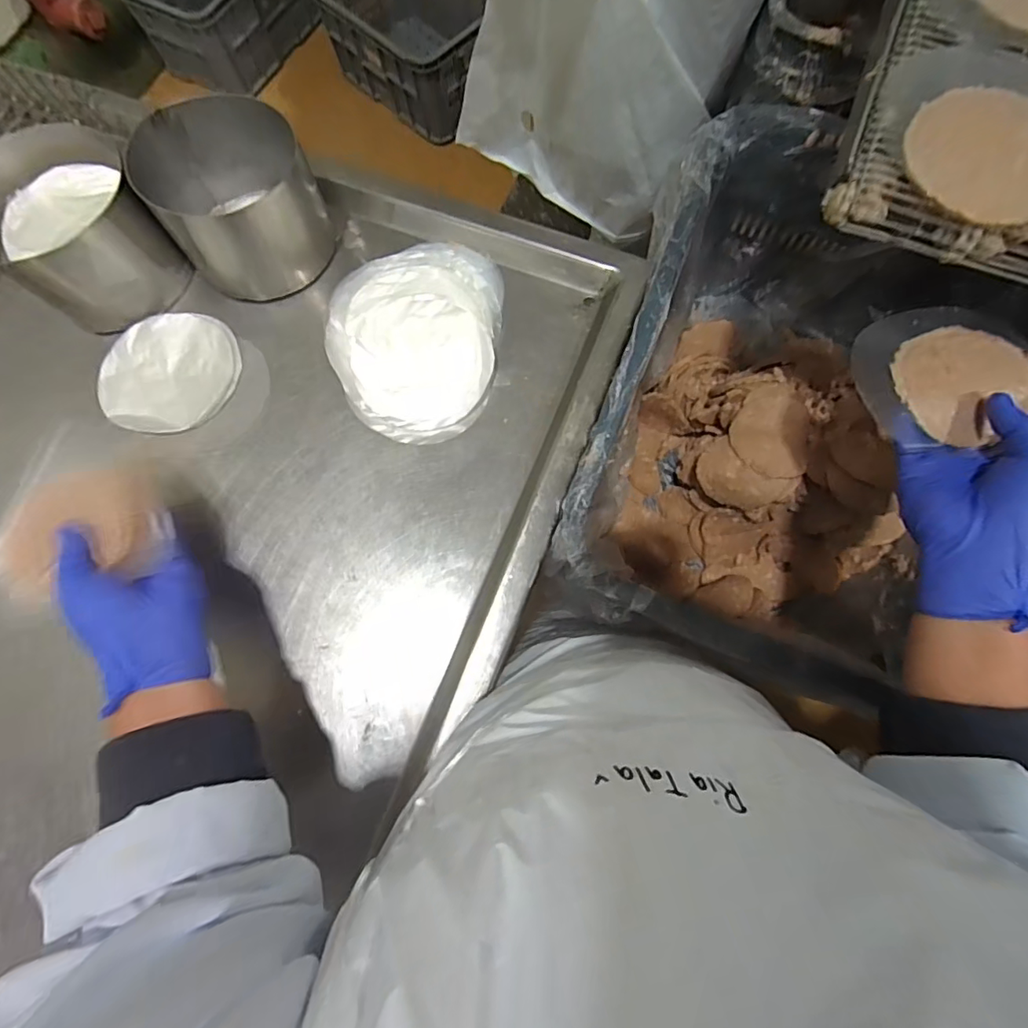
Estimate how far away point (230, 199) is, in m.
0.452
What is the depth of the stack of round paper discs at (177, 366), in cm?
49.4
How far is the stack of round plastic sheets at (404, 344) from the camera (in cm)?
49.3
